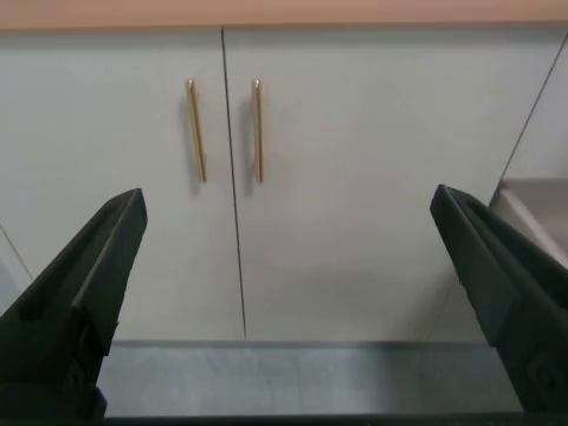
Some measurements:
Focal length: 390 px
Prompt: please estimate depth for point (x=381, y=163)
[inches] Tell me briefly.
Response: Close to 22.2 inches.

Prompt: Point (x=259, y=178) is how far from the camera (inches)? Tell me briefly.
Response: Close to 21.1 inches.

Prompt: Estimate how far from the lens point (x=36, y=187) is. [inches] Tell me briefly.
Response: Roughly 21.7 inches.

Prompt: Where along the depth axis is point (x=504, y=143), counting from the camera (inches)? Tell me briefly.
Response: Approximately 22.0 inches.

